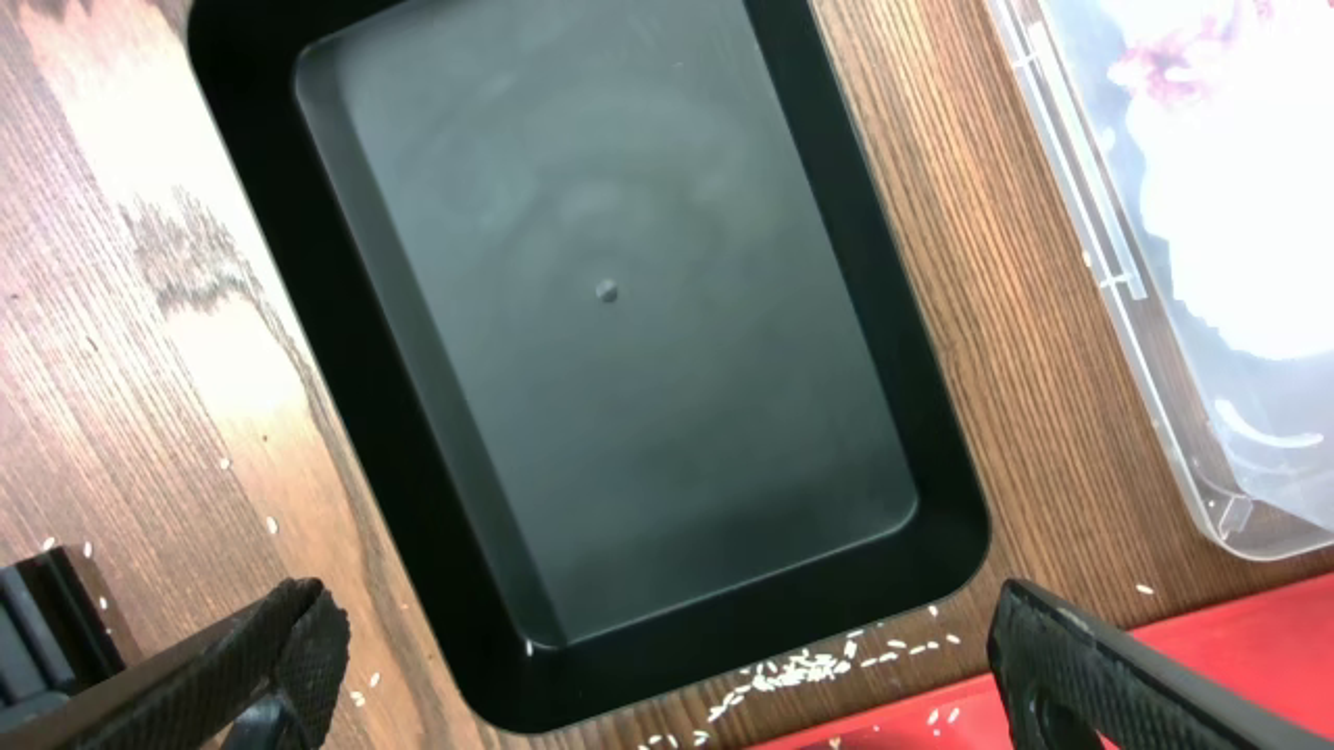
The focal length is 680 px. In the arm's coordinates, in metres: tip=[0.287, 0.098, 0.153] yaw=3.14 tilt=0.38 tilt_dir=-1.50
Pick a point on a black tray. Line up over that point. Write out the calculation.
Black tray: at (557, 180)
Going straight down, the gripper lands at: (677, 430)
Error right in the image ≈ -0.045 m
Error up in the image ≈ 0.093 m
Image right, in the arm's axes = (cos(yaw), sin(yaw)) = (cos(3.14), sin(3.14)) = (-1.000, 0.002)
Image up, in the arm's axes = (-sin(yaw), cos(yaw)) = (-0.002, -1.000)
Move = error right × image right + error up × image up = -0.045 × (-1.000, 0.002) + 0.093 × (-0.002, -1.000) = (0.045, -0.093) m
Goal = tip + move = (0.287, 0.098) + (0.045, -0.093) = (0.332, 0.005) m
Distance to move = √(0.045² + (-0.093)²) = 0.103 m
Lined up already (within 0.02 m)? 0.103 ≥ 0.02, so no
